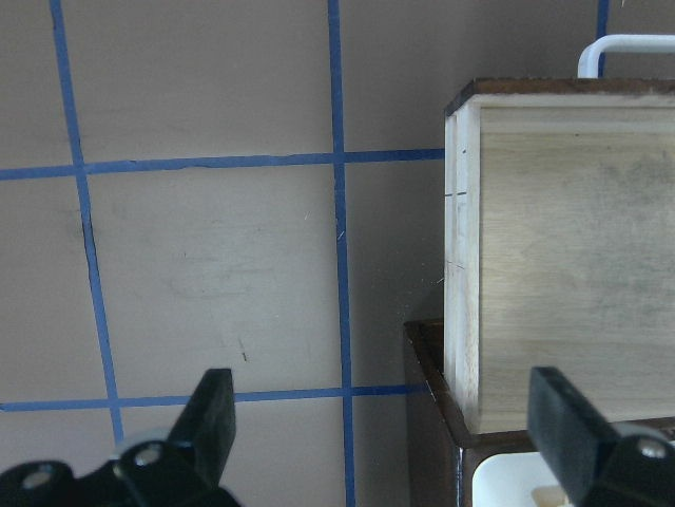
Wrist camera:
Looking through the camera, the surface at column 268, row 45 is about 436 millimetres away.
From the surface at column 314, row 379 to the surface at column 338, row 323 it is 64 millimetres.
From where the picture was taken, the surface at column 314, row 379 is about 503 millimetres away.
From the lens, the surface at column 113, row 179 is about 456 millimetres away.
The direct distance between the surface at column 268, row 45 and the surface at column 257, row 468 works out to 420 millimetres.
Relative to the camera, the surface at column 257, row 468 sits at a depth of 521 millimetres.
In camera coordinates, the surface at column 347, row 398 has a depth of 508 millimetres.
